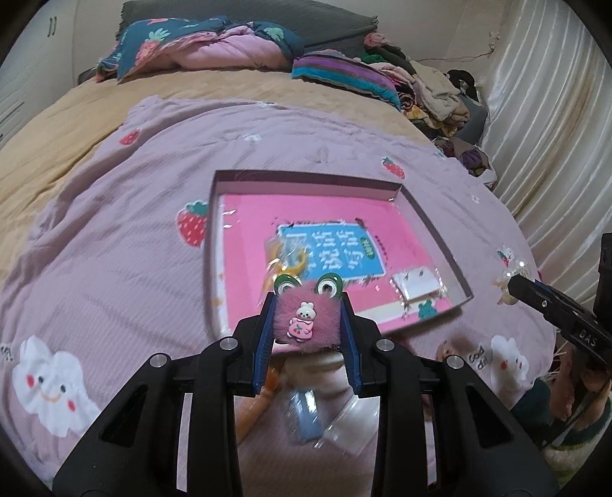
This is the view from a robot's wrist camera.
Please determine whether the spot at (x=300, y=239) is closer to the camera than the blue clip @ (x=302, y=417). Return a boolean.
False

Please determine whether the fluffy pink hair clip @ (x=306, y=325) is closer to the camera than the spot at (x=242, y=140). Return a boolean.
True

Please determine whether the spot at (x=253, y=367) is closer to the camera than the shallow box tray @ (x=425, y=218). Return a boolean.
True

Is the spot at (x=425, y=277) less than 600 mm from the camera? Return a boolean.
True

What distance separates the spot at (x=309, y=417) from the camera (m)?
0.143

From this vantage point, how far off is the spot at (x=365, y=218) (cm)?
34.4

